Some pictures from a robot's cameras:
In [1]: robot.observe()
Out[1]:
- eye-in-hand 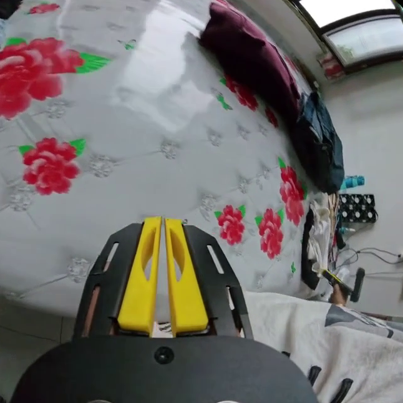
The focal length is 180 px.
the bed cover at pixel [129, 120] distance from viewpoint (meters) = 0.259
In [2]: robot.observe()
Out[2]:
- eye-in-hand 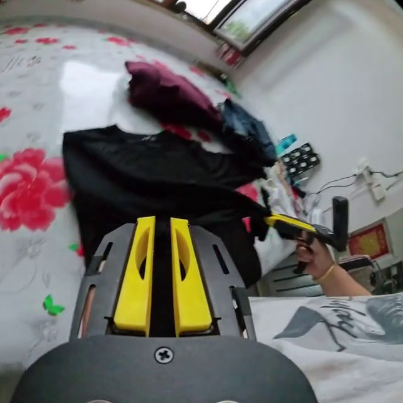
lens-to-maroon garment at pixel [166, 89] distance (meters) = 0.575
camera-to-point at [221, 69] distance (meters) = 1.901
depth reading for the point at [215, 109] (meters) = 0.778
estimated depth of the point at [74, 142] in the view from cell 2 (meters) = 0.353
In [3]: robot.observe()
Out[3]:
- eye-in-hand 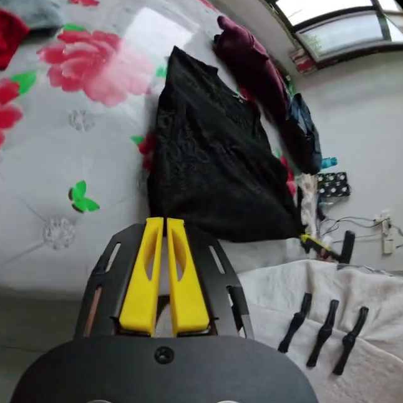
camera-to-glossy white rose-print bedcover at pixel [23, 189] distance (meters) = 0.121
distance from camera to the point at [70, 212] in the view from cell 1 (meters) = 0.188
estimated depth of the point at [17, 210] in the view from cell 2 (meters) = 0.211
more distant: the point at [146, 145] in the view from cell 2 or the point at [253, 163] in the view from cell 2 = point at [253, 163] in the view from cell 2
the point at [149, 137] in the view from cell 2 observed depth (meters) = 0.545
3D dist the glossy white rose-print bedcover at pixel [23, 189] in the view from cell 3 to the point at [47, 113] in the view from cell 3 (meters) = 0.103
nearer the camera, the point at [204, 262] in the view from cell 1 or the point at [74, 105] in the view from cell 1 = point at [204, 262] in the view from cell 1
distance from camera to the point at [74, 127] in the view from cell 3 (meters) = 0.173
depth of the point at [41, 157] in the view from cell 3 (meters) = 0.140
